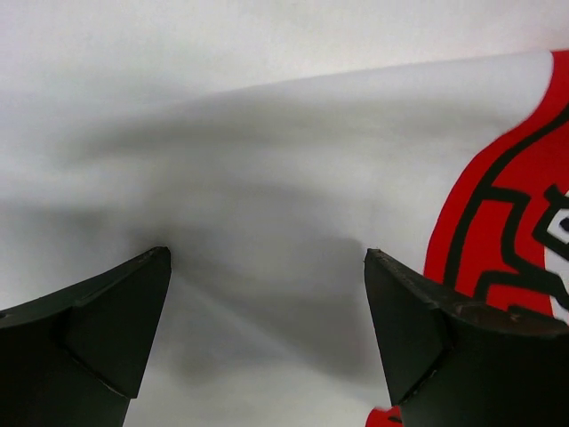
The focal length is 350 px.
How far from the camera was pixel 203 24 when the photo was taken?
12.4 cm

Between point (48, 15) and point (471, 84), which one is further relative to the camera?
point (471, 84)

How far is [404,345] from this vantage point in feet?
0.334

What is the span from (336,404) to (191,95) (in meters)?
0.176

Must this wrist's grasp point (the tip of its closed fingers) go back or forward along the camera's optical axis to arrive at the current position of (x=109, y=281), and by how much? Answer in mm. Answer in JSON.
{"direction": "back", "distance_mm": 46}

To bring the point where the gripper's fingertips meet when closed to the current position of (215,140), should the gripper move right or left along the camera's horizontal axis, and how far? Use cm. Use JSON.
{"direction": "left", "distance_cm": 1.9}

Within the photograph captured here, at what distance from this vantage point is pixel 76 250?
0.146 metres

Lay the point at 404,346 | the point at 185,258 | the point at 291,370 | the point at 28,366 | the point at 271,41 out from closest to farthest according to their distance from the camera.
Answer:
the point at 28,366
the point at 404,346
the point at 271,41
the point at 185,258
the point at 291,370

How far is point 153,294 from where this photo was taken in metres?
0.132

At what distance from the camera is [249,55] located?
0.129 m

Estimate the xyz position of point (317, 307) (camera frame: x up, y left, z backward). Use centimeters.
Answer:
(-4.4, -2.0, -17.1)

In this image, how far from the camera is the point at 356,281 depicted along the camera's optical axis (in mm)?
169

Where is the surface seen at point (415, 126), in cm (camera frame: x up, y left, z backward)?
(3.8, -5.8, -14.7)

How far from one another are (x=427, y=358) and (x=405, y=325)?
1.5 cm

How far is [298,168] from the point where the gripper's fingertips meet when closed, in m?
0.040

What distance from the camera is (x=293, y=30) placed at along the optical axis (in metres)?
0.129

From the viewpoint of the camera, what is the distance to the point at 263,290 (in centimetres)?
16.3

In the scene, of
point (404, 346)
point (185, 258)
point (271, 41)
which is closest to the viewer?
point (404, 346)

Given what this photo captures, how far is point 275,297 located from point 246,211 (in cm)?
4.5

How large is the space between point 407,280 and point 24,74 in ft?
0.482

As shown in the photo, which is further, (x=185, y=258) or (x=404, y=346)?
(x=185, y=258)

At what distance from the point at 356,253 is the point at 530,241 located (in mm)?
83

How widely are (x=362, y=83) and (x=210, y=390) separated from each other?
16.4 centimetres

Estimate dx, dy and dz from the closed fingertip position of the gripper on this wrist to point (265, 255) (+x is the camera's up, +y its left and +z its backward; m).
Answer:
(-0.001, 0.000, -0.008)

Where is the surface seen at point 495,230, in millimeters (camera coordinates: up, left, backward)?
(-6, -101, -161)

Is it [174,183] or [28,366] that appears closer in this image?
[28,366]

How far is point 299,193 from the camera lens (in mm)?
150
